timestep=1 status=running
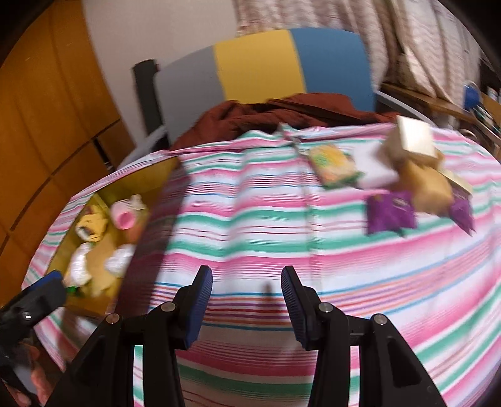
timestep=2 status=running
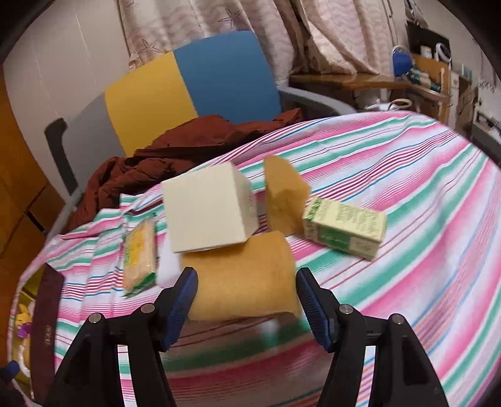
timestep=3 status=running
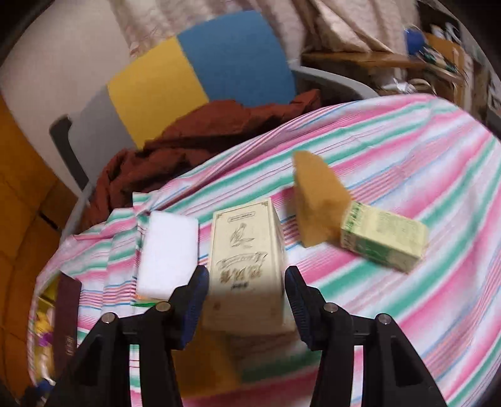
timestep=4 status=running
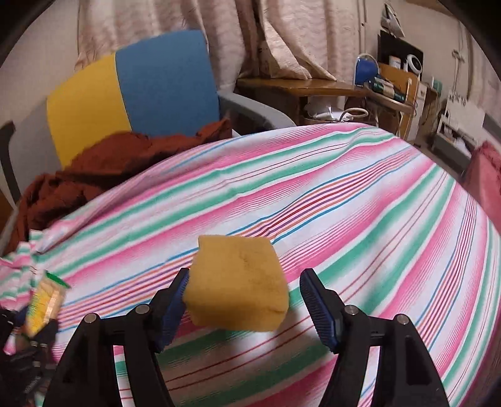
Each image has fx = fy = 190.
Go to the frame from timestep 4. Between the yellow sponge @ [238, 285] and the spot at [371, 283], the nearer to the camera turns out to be the yellow sponge @ [238, 285].
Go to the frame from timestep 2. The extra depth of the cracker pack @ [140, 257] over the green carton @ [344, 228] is forty-seven millimetres.
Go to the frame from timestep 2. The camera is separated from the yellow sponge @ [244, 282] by one hundred ten millimetres.
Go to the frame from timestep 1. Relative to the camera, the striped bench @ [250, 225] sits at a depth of two hundred twenty-three millimetres.
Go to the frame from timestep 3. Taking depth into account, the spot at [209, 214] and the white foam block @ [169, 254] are seventy-six millimetres apart.
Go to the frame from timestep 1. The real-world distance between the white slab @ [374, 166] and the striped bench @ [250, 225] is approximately one hundred ninety millimetres.
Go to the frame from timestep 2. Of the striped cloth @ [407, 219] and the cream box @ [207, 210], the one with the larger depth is the striped cloth.
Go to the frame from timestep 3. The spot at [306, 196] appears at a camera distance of one hundred thirty-one millimetres.
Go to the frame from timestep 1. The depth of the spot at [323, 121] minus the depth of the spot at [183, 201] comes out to one hundred fifty-seven millimetres.
